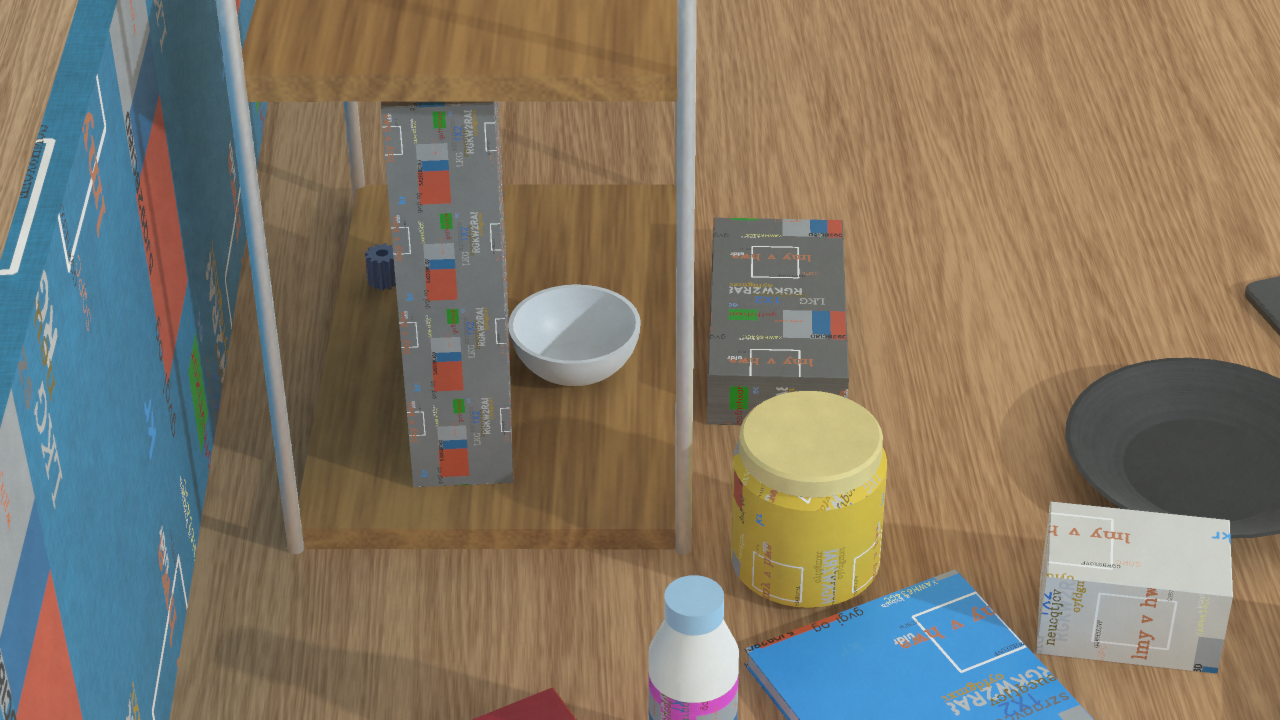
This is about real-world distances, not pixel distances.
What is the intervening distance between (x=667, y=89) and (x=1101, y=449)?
1.361 ft

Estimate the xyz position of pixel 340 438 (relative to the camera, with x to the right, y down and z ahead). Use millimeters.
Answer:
(-185, 49, 1460)

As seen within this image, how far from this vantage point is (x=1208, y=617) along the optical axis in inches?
50.85

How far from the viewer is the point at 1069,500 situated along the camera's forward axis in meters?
1.434

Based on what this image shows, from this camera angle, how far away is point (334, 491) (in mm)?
1420

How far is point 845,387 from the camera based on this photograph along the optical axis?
1.469 meters

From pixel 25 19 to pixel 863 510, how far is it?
8.638 feet

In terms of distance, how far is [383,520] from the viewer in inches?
55.08

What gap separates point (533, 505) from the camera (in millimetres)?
1409

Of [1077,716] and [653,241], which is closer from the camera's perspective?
[1077,716]

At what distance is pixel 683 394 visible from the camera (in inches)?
52.09

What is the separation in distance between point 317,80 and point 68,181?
0.572ft

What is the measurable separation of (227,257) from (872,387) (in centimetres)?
43.5

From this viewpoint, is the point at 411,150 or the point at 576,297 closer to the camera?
the point at 411,150

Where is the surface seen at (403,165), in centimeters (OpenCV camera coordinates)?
(-12.9, -10.6, 128.2)

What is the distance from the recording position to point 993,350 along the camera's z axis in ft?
5.095

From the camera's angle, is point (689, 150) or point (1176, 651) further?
point (1176, 651)
